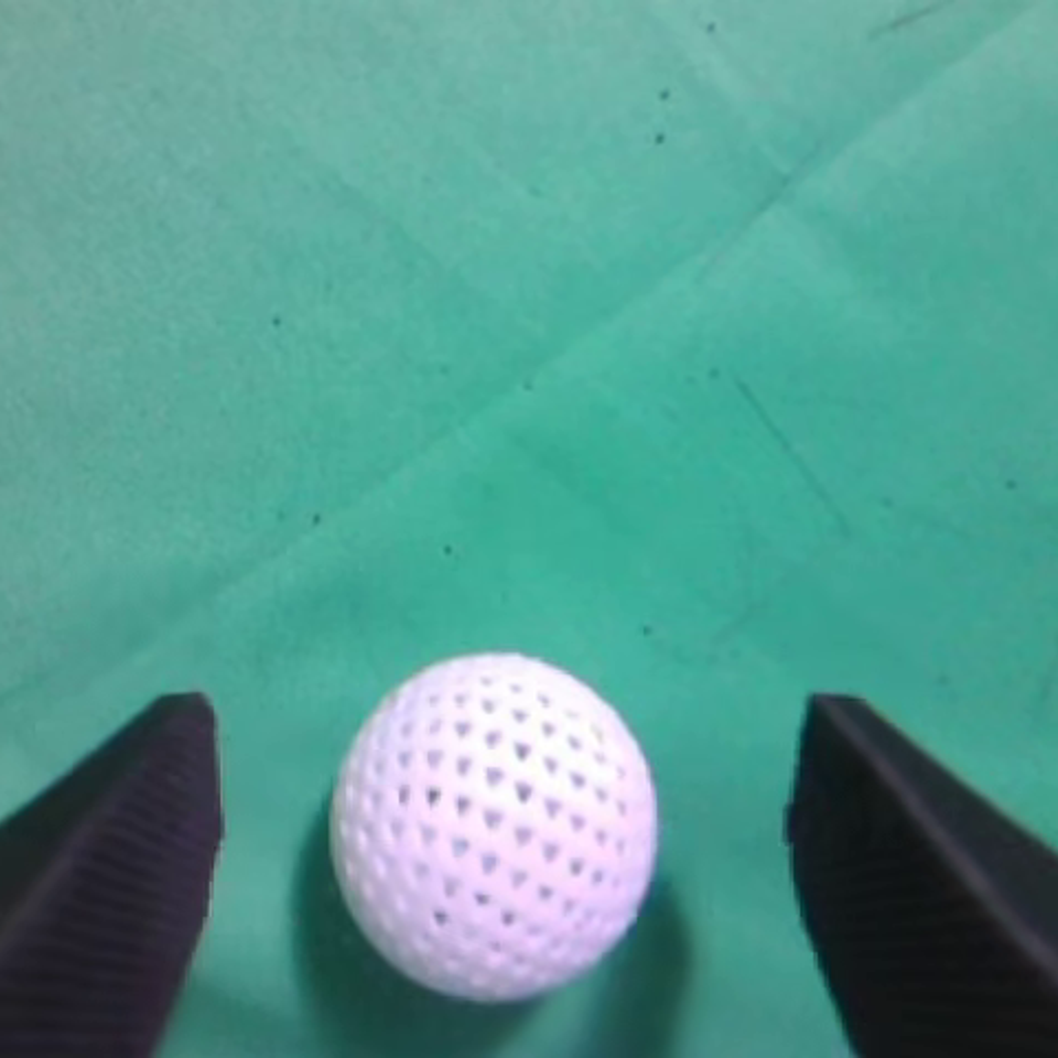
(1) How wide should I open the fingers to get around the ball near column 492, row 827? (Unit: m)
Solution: 0.039
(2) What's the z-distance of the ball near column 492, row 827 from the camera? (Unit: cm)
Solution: 11.9
